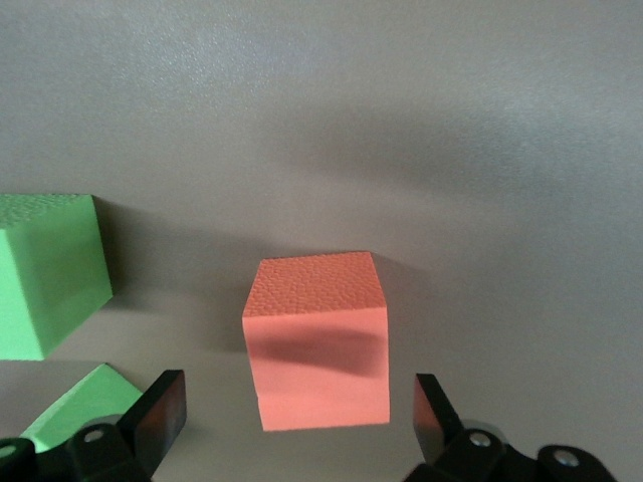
[request] Put a dot at the midpoint of the orange block near (316, 341) and the green block near (46, 271): is the orange block near (316, 341) to the dot's left or right?
[reply] right
[request] If the green block near (46, 271) were packed so it is in the same image column as the orange block near (316, 341), would that mean pushing it right?
[reply] yes
